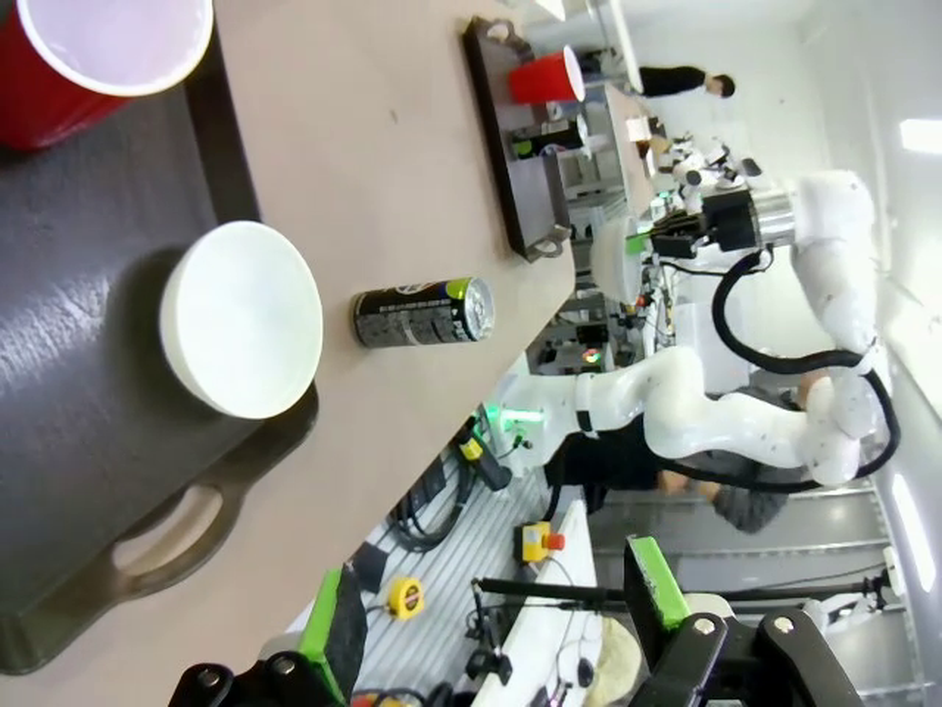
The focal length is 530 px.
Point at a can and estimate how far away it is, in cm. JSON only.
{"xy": [424, 314], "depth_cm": 41.3}
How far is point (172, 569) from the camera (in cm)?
27.1
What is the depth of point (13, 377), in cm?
20.6
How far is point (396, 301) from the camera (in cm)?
42.5
